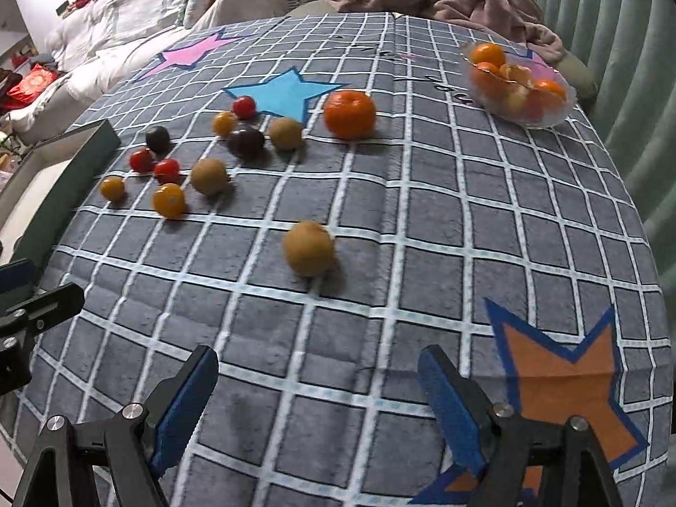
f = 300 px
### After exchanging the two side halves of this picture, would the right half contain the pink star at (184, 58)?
yes

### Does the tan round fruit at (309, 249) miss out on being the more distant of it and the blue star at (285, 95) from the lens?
yes

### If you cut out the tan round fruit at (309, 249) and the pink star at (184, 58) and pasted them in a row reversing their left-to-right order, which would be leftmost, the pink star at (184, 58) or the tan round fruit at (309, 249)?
the tan round fruit

